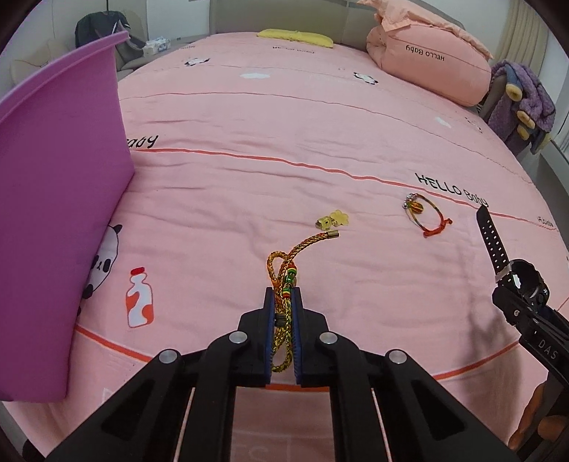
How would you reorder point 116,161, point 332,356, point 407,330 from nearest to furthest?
point 332,356
point 407,330
point 116,161

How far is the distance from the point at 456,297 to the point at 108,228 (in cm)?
38.3

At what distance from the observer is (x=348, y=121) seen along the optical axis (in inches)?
14.62

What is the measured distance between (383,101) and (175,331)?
0.649m

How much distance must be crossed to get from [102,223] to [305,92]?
1.513 ft

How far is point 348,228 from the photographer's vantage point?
0.221 metres

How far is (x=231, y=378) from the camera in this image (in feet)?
0.184

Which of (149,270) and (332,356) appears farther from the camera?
(149,270)

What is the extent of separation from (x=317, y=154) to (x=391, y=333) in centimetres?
23.5

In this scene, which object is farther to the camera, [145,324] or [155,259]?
[155,259]

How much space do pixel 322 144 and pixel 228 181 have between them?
0.153 m

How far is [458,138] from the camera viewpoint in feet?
1.549

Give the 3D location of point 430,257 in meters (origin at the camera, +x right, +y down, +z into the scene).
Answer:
(0.161, 0.028, 0.210)

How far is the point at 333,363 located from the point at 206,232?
0.168 metres

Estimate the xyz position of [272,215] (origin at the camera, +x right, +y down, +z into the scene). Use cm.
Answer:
(-1.2, -1.5, 22.0)

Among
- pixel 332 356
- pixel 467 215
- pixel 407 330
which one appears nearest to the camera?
pixel 332 356

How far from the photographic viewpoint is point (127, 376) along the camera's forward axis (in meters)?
0.115

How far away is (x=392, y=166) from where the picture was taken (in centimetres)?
30.3

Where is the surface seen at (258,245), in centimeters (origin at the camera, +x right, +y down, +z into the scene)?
(-2.3, 1.3, 19.7)

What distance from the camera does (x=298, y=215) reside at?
22.3cm

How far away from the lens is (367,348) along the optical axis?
151 millimetres

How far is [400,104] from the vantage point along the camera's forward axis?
19.94 inches

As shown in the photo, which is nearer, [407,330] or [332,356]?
[332,356]
